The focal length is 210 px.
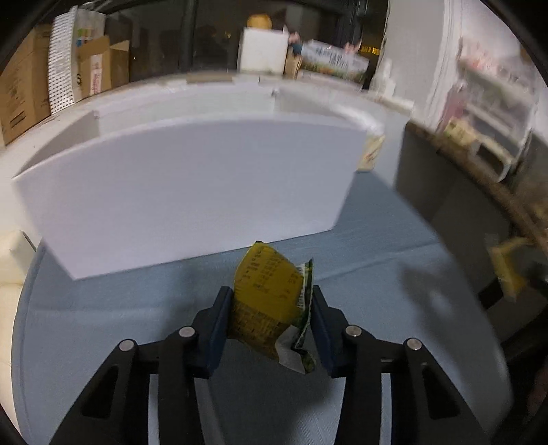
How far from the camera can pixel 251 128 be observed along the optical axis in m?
0.11

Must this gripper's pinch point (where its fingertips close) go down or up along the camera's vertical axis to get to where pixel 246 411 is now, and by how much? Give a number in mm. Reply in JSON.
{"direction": "down", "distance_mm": 78}

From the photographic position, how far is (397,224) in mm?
258

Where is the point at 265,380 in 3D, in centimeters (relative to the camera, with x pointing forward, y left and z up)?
(11.8, 0.3, -9.7)

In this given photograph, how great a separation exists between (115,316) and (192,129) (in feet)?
0.50

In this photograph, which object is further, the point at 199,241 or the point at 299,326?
the point at 199,241

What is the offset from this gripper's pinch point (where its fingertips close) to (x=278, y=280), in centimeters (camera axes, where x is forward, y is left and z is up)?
(-1.6, -0.5, 1.1)

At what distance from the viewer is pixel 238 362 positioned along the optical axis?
125mm

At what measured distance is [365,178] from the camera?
0.34 m

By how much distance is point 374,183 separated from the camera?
33.2 cm

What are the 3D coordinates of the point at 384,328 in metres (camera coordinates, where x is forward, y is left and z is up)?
(0.151, -0.099, -0.080)

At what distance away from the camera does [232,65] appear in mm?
679

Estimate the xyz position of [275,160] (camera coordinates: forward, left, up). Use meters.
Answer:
(0.136, -0.003, 0.052)

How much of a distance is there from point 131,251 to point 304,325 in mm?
143

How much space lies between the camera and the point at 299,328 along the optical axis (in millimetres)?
99

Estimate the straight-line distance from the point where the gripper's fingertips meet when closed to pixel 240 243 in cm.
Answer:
7.0

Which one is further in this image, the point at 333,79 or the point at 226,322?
the point at 333,79

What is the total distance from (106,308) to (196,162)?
0.14 metres

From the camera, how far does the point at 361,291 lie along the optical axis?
6.95 inches

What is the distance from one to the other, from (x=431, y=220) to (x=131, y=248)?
136.5 centimetres

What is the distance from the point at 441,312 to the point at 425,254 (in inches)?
3.37

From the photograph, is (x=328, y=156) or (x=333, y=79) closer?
(x=328, y=156)

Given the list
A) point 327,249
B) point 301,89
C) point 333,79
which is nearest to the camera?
point 327,249

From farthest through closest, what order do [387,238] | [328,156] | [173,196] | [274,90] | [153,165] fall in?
[274,90] > [387,238] > [328,156] > [173,196] > [153,165]

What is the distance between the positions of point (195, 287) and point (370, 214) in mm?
233

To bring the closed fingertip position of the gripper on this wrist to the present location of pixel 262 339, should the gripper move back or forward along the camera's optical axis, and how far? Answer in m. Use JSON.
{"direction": "back", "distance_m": 0.035}

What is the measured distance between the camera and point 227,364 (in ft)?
0.40
